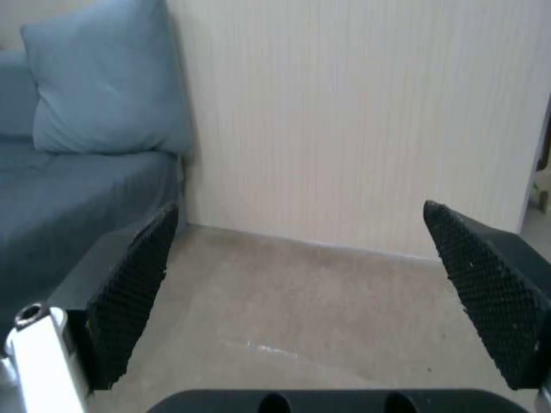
camera range to pixel column 505, row 215 ... 87.8 cm.
range to pixel column 425, row 313 ... 81.9 cm.
real distance pixel column 192, row 293 to pixel column 132, row 101 ... 55.7 cm.
